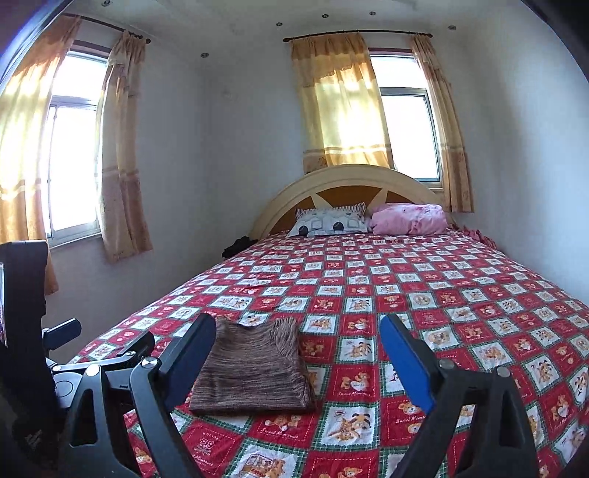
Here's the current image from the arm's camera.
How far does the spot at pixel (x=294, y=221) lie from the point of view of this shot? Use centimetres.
The camera is 203.1 centimetres from the spot at pixel (x=294, y=221).
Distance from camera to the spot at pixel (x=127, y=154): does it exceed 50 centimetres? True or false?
True.
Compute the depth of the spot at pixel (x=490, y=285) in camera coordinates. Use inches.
Approximately 21.5 inches.
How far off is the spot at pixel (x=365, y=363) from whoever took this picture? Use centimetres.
Its depth is about 37.8 centimetres.
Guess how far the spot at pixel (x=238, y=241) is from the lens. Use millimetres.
The camera is 2116 millimetres from the spot at pixel (x=238, y=241).
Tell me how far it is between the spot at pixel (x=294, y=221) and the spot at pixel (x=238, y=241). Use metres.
Around 0.565 metres, point to point.
